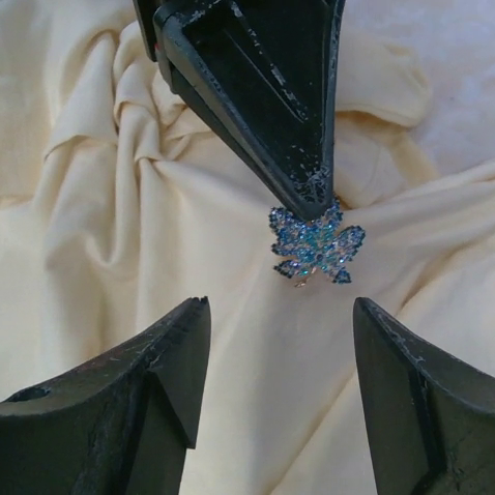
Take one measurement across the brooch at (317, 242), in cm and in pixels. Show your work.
Physical size ≈ 3.8 cm
Opposite edges: (271, 246), (364, 238)
Apparent size = √((364 - 271)² + (246 - 238)²) = 93 px
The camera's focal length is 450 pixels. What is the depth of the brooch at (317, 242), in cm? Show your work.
Depth = focal length × physical size / apparent size = 450 × 3.8 / 93 = 18.4 cm
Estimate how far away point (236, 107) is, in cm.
15.6
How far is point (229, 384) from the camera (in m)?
0.24
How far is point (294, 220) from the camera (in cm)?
17.0
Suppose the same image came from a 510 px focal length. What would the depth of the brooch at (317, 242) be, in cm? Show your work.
Depth = focal length × physical size / apparent size = 510 × 3.8 / 93 = 20.8 cm
